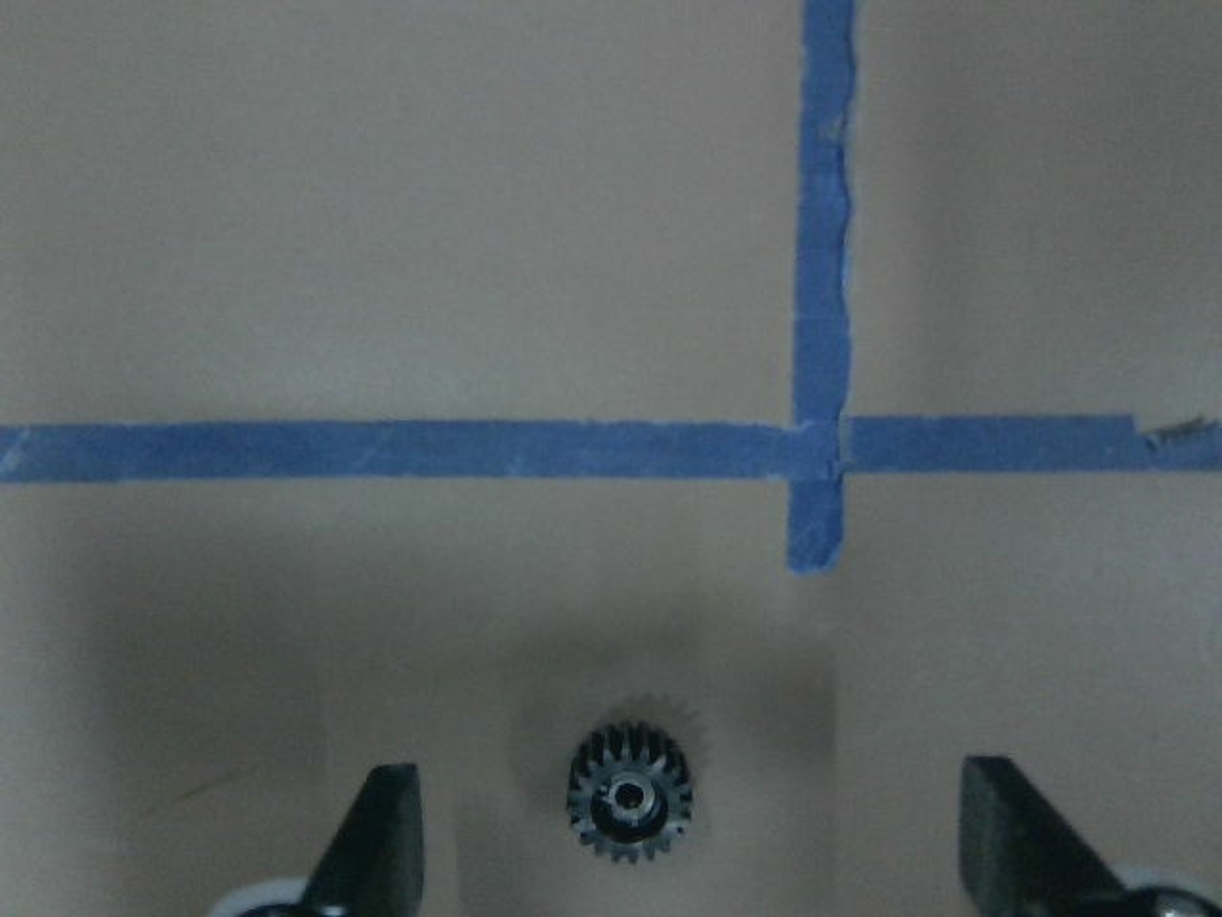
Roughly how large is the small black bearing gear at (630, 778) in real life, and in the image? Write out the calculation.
True span ≈ 2.4 cm
Endpoints: (630, 725), (630, 862)
Span in the image = 862 - 725 = 137 px
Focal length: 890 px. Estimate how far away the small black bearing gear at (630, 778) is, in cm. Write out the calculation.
Depth = focal length × true span / span in the image = 890 × 2.4 / 137 = 15.6 cm
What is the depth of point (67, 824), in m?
0.163
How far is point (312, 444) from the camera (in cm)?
15.3
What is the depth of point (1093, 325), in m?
0.151
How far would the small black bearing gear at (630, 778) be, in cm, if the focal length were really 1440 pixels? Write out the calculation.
Depth = focal length × true span / span in the image = 1440 × 2.4 / 137 = 25.2 cm
